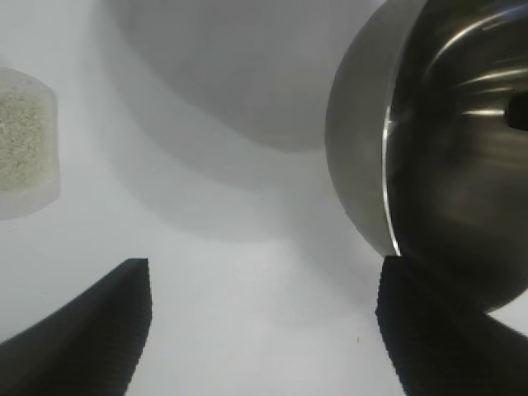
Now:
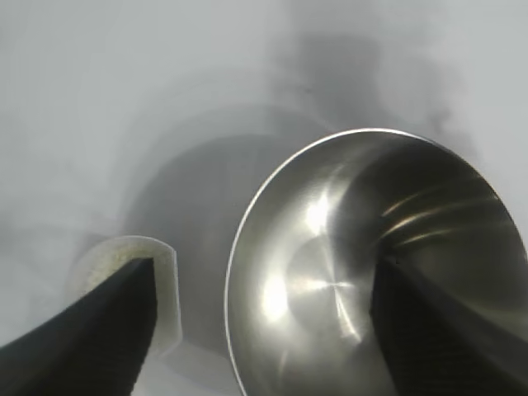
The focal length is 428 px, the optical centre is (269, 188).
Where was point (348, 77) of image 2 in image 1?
out of view
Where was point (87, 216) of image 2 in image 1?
out of view
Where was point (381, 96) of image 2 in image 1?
out of view
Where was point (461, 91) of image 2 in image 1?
out of view
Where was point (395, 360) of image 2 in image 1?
on the gripper
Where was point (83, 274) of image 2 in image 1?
out of view
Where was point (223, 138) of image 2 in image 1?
out of view
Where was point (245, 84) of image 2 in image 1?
out of view
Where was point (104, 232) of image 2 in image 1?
out of view
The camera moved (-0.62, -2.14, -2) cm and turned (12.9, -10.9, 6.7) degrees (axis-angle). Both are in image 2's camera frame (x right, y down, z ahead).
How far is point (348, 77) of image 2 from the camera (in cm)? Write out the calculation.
Match in image 1: out of view, so can't triangulate
Depth ≈ 38.9 cm
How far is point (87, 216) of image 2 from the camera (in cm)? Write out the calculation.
Match in image 1: out of view, so can't triangulate
Depth ≈ 30.1 cm
